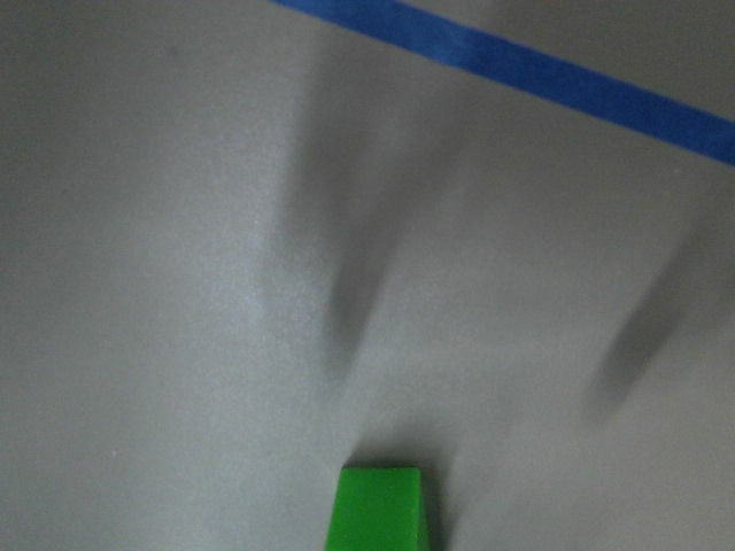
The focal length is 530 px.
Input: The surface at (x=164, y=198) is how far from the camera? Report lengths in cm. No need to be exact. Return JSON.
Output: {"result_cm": 16}
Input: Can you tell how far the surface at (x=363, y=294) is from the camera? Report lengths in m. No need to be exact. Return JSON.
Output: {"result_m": 0.17}
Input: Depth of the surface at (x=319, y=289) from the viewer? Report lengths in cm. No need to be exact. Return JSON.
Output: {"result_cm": 17}
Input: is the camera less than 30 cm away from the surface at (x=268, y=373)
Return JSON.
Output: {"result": true}
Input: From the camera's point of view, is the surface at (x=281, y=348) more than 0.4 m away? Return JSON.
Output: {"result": false}
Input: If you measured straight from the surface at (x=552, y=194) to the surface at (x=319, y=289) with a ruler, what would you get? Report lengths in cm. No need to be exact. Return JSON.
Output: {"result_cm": 8}
